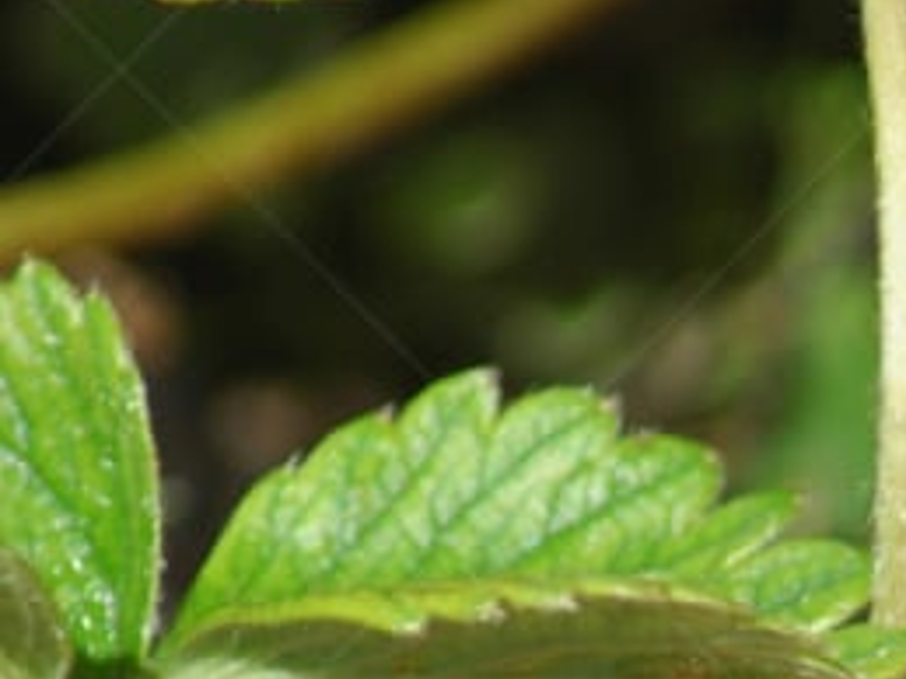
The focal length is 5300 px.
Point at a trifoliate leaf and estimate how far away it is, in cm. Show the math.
Position in the image: (512, 572)
Edge pixels: (204, 565), (862, 586)
Size in the image = √((862 - 204)² + (586 - 565)²) = 658 px
Real size ≈ 2.3 cm
Distance from the camera = focal length · real size / size in the image = 5300 · 2.3 / 658 = 18.5 cm
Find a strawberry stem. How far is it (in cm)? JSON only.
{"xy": [893, 145], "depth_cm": 19.8}
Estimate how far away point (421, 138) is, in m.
0.283
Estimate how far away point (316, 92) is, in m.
0.276
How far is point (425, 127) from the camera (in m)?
0.282
